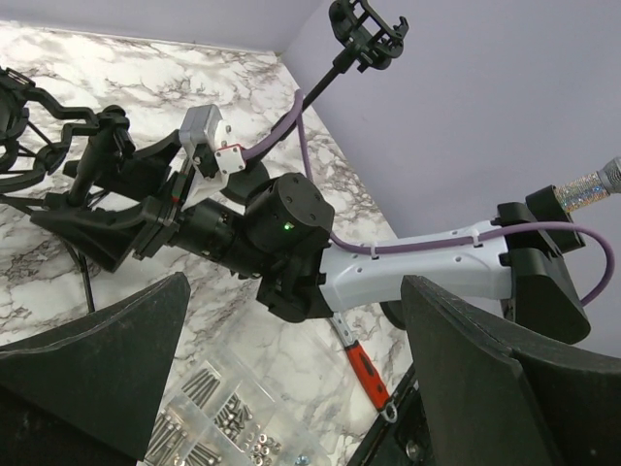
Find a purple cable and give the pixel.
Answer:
(308, 165)

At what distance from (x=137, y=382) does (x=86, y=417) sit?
0.024m

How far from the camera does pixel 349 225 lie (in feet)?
2.497

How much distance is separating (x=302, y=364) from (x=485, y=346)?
47.3cm

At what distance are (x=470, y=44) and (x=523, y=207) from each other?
1.662ft

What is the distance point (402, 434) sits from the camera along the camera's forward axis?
1.891 ft

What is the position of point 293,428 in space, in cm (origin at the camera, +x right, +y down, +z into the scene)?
(-2.4, 23.7, 46.9)

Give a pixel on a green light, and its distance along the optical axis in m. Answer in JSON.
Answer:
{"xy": [287, 225], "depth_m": 0.322}

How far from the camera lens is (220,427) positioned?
16.14 inches

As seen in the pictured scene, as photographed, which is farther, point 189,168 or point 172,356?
point 189,168

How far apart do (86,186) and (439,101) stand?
0.675 metres

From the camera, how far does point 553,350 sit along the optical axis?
0.074 meters

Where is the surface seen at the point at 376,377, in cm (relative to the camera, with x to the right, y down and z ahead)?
(9.9, 21.7, 59.0)

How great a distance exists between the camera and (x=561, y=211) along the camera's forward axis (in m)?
0.535

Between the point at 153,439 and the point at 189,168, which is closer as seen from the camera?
the point at 189,168

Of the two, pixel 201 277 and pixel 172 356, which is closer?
pixel 172 356

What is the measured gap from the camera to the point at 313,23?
2.827 feet

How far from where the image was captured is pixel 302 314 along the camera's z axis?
38.7cm

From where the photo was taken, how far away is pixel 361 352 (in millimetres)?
592
